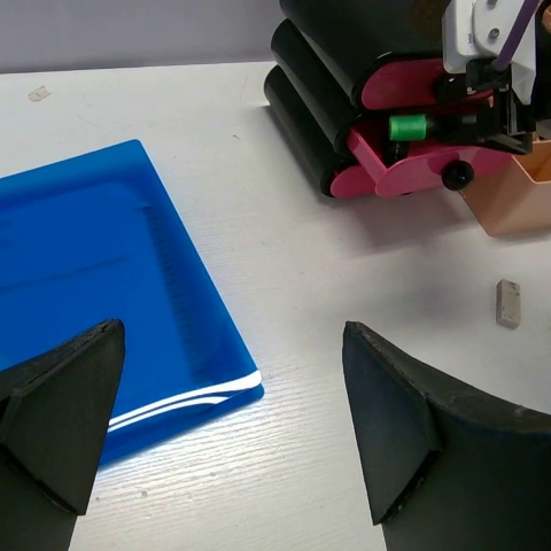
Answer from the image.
fingertip-to-small grey eraser block lateral offset (centimeters) = right 28.5
the green cap depth (centimeters) = 42.9
the small grey eraser block along-axis offset from fingertips (centimeters) = 21.9
end effector approach offset of the glossy blue plastic folder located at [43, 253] (centimeters) = 21.2
L/R of the glossy blue plastic folder w.r.t. gripper = left
the green cap side relative to gripper (left/right) = right
